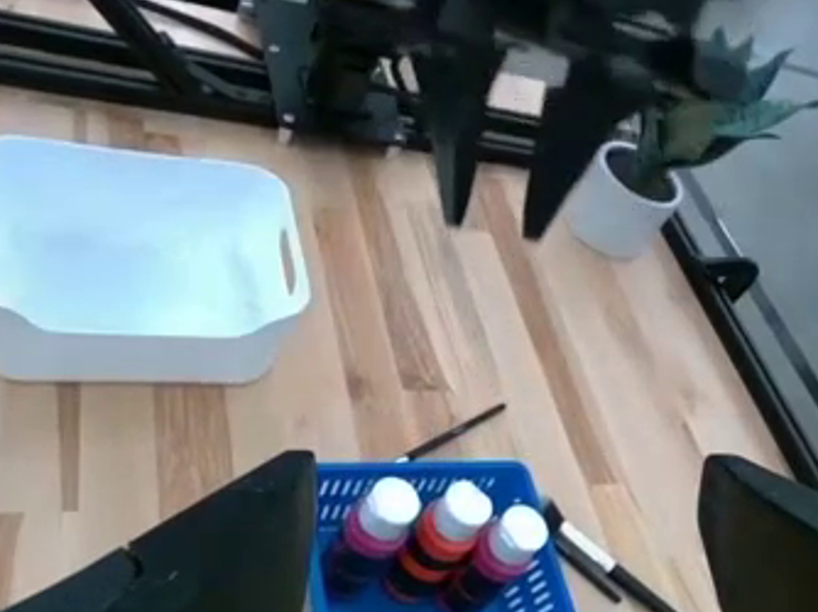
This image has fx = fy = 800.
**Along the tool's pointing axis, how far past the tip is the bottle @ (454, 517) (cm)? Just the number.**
26.9

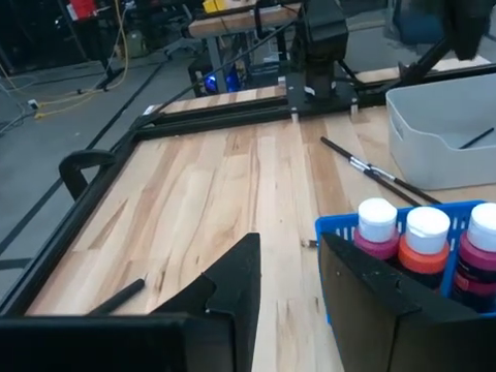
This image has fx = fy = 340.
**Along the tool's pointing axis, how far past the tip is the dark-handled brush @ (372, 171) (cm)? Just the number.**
33.2

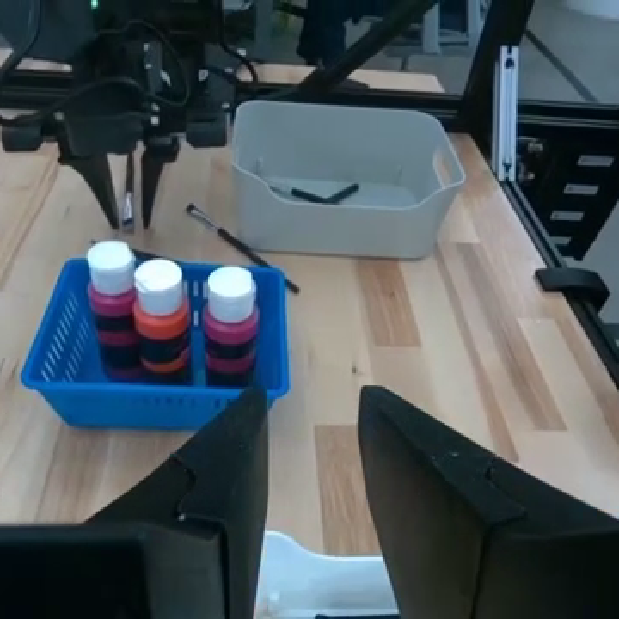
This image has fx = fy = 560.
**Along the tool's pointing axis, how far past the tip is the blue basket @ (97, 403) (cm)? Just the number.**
19.5

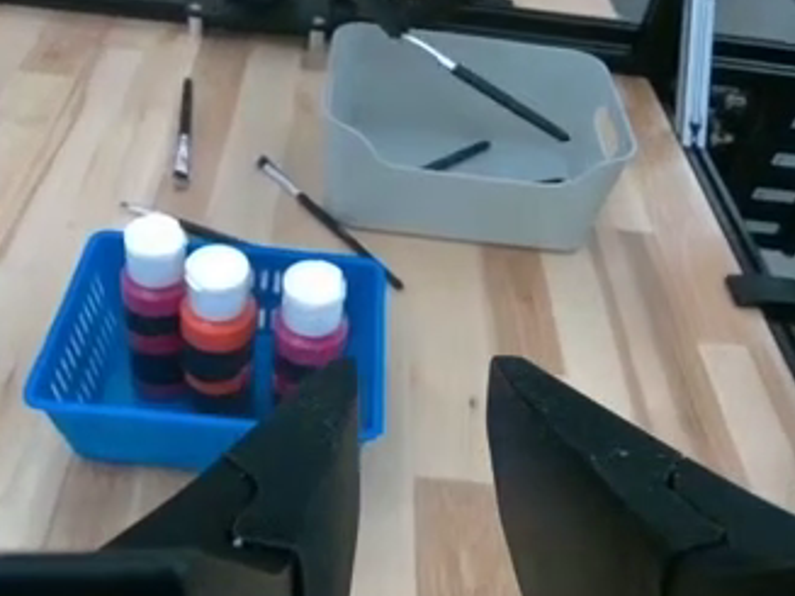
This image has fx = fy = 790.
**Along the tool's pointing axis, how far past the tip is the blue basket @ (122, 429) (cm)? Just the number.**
19.7

